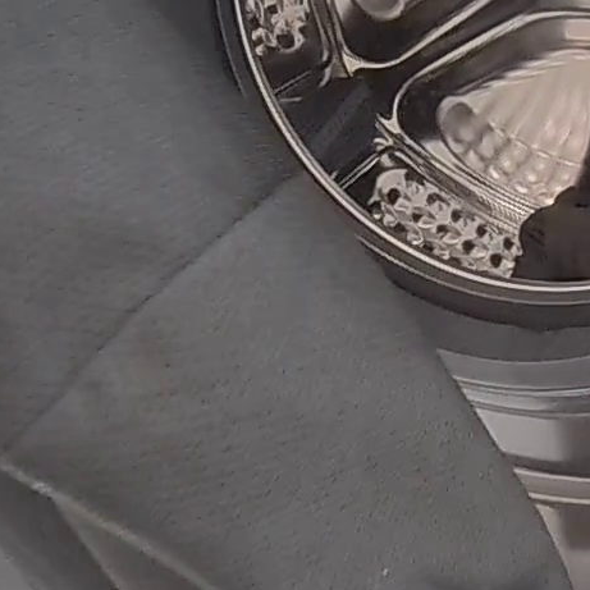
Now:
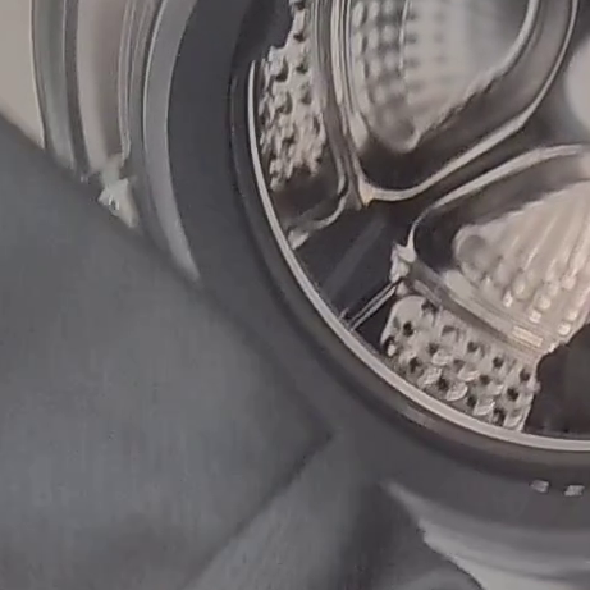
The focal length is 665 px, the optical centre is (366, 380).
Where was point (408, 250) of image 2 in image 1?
[392, 121]
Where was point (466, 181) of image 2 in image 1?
[450, 48]
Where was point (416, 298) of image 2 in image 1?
[400, 169]
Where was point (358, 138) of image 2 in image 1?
[342, 8]
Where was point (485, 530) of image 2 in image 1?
[468, 366]
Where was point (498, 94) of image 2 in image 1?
out of view
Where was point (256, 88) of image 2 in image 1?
out of view
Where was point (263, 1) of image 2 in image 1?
out of view
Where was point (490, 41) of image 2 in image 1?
out of view
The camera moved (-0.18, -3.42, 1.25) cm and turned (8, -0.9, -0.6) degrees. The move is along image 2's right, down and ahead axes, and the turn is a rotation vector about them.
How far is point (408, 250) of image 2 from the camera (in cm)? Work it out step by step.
In image 1: (392, 121)
Lens distortion: too large to triangulate
Depth ≈ 62.4 cm
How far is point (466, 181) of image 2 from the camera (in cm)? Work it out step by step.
In image 1: (450, 48)
Lens distortion: too large to triangulate
Depth ≈ 54.8 cm
